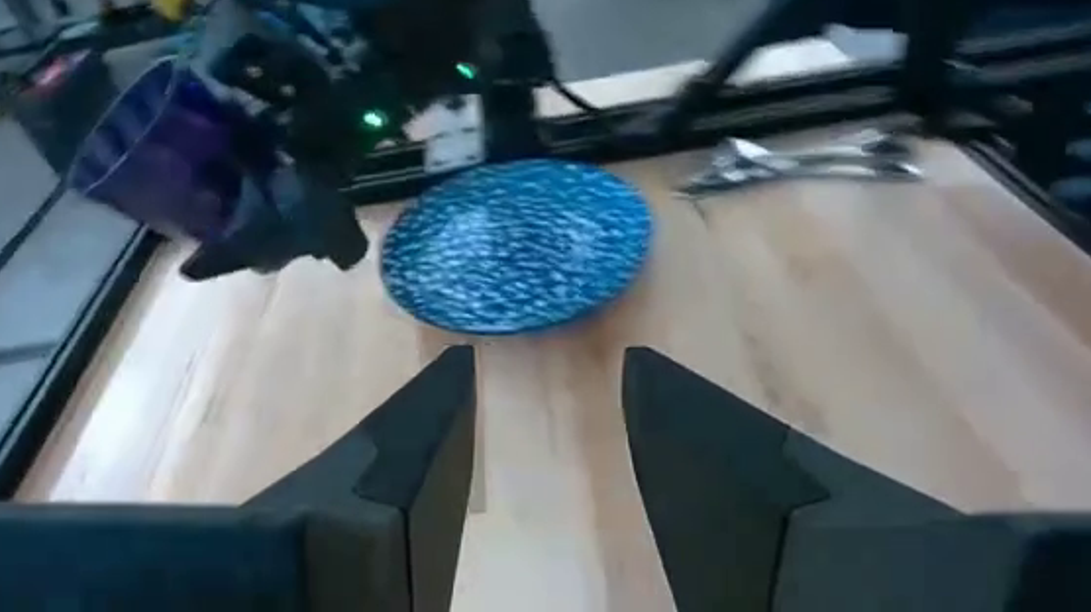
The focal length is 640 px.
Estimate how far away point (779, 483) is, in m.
0.062
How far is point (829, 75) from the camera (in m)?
0.602
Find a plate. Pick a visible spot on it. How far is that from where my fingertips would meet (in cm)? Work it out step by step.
Where the fingertips would meet: pixel (548, 375), depth ≈ 11.0 cm
Plate: pixel (515, 244), depth ≈ 51.2 cm
Forward = object depth - fingertip depth = 51.2 - 11.0 = 40.2 cm
Right of the fingertips ≈ 1.1 cm
Down from the fingertips ≈ -3.5 cm
Straight-line distance = sqrt(forward^2 + right^2 + down^2) = sqrt(40.2^2 + 1.1^2 + (-3.5)^2) = 40.4 cm
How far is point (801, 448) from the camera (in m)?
0.069
